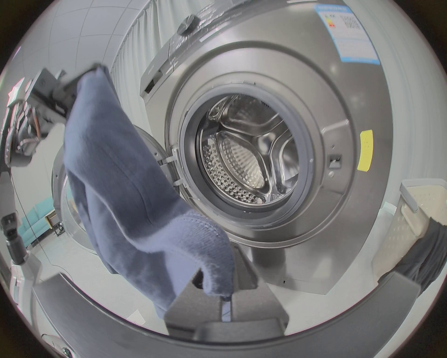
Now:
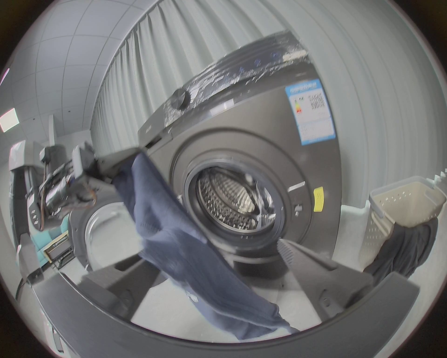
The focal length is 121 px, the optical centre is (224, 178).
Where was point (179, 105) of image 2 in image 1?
[186, 29]
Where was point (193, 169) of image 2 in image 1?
[193, 104]
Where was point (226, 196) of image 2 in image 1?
[233, 166]
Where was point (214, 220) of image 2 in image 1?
[212, 184]
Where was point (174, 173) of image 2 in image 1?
[172, 118]
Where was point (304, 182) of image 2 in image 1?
[346, 120]
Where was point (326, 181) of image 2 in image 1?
[376, 123]
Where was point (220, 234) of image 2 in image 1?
[217, 204]
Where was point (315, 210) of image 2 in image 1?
[359, 167]
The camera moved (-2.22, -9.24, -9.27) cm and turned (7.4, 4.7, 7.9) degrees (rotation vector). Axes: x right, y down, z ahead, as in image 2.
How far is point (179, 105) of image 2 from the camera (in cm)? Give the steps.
Same point in image 1: (186, 29)
Lens distortion: too large to triangulate
Depth by eye ≈ 25.7 cm
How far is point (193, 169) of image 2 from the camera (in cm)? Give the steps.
Same point in image 1: (193, 104)
Lens distortion: too large to triangulate
Depth by eye ≈ 34.3 cm
